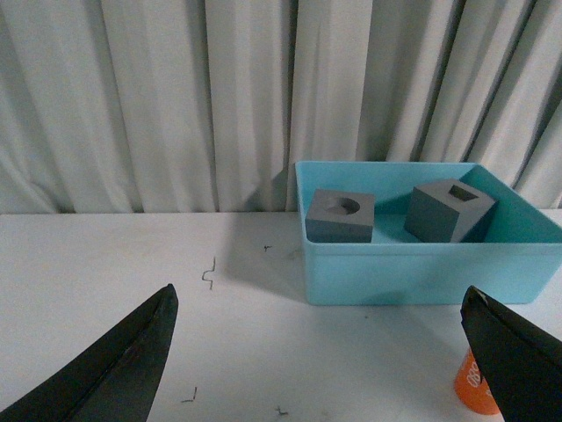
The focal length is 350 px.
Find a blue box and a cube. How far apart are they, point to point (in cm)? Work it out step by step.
Blue box: at (392, 270), depth: about 40.6 cm
Cube: at (340, 217), depth: about 45.6 cm
Difference in the image plane: about 8.1 cm
Depth difference = 45.6 - 40.6 = 5.0 cm
Distance = sqrt(difference in the image plane^2 + depth difference^2) = sqrt(8.1^2 + 5.0^2) = 9.5 cm
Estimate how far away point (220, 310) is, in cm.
43.7
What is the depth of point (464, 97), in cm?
53.2
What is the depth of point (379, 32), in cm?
49.0
